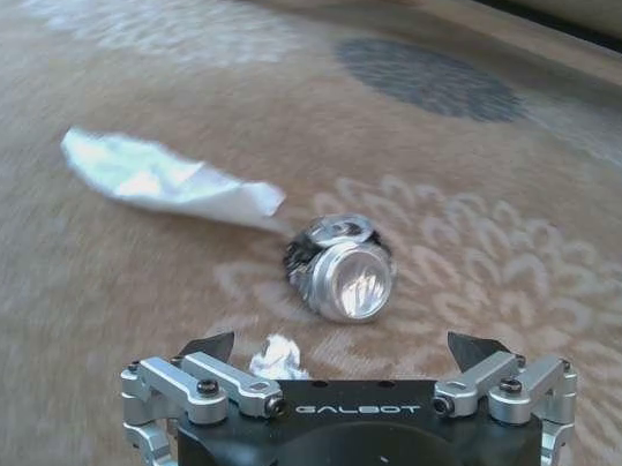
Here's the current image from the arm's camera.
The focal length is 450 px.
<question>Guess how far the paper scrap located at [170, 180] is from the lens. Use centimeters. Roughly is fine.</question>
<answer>about 40 cm</answer>
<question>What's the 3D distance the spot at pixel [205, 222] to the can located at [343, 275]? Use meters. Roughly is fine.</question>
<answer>about 0.14 m</answer>
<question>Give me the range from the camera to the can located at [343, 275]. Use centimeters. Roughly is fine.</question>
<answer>about 31 cm</answer>
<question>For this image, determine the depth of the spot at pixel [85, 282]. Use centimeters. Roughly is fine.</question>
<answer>about 31 cm</answer>
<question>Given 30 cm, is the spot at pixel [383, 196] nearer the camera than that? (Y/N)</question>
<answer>N</answer>
